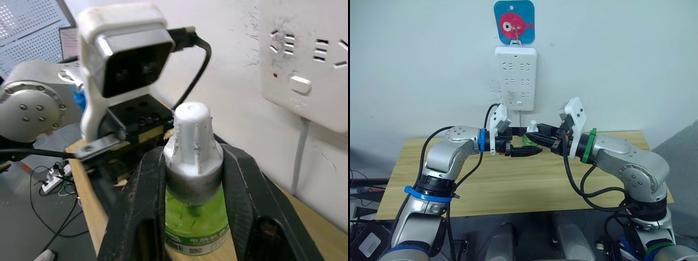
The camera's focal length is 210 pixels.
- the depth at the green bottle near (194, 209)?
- 96mm.
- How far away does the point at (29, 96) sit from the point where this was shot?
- 169mm.
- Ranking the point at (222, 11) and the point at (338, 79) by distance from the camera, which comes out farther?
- The point at (222, 11).
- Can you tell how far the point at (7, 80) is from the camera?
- 171mm.
